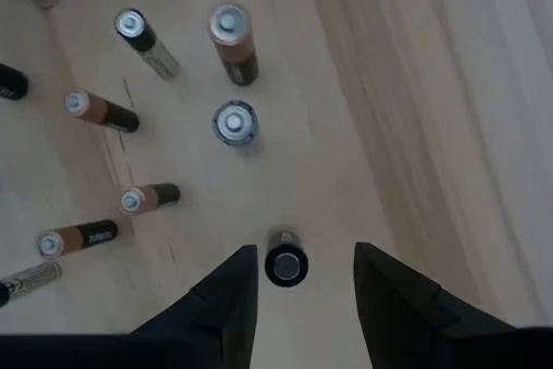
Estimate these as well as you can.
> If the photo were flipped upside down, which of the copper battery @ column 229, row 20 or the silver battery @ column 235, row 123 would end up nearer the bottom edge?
the copper battery
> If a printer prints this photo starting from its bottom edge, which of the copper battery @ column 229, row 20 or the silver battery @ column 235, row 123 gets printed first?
the silver battery
